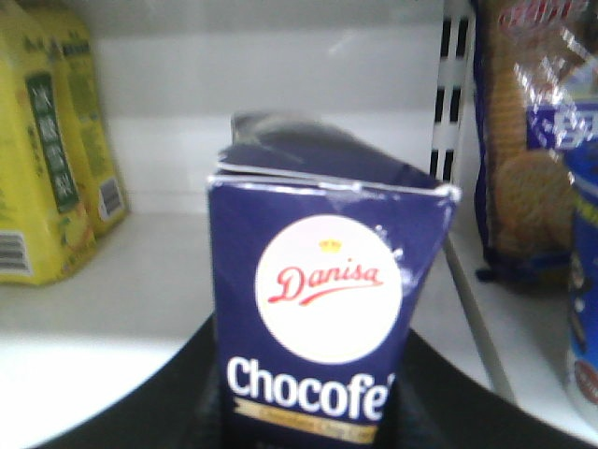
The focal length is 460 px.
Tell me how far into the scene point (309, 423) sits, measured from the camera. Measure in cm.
8.0 cm

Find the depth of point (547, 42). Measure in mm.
256 mm

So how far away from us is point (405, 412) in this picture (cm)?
8.1 cm

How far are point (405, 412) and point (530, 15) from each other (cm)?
25.1 cm

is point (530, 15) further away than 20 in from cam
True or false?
False

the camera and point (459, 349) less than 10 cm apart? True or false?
False

